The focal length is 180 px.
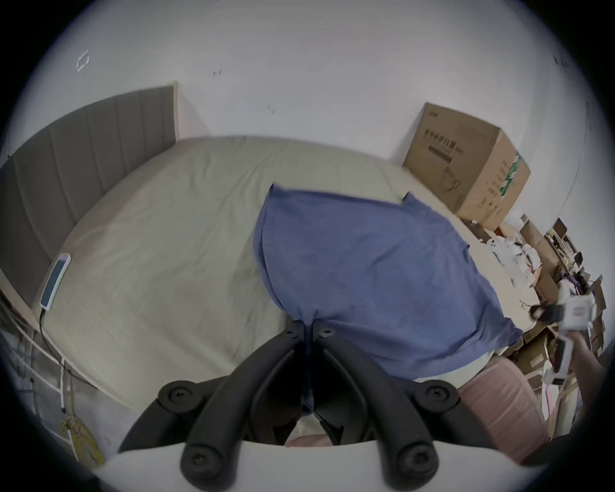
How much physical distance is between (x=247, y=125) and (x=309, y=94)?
1.299ft

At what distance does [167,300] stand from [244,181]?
0.384 m

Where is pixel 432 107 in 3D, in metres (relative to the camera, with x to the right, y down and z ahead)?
(0.775, -0.866, 0.727)

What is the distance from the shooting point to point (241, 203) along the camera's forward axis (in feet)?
1.333

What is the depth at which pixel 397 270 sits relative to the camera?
0.324m

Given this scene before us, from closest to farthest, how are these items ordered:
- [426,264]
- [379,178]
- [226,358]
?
[226,358] < [426,264] < [379,178]

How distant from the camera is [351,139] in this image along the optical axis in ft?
3.222

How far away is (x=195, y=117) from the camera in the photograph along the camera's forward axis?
76.5 centimetres

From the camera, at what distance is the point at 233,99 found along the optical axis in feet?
2.427

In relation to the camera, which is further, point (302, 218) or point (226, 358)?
point (302, 218)

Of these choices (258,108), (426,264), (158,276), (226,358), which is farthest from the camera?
(258,108)

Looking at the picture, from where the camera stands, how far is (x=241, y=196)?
428 millimetres

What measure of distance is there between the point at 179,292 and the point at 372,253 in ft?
1.121

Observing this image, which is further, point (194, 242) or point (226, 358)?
point (194, 242)

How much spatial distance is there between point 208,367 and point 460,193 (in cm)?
105.9

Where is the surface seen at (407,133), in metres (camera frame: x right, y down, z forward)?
(0.665, -0.756, 0.941)

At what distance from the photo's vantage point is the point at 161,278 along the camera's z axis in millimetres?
234

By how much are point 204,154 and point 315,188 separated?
512 millimetres

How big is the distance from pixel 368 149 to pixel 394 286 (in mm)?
1045

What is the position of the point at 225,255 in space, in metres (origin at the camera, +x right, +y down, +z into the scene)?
(-0.143, 0.015, 0.295)

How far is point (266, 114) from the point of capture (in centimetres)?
83.7

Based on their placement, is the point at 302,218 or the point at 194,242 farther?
the point at 302,218

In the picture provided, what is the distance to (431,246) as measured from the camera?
0.406 m
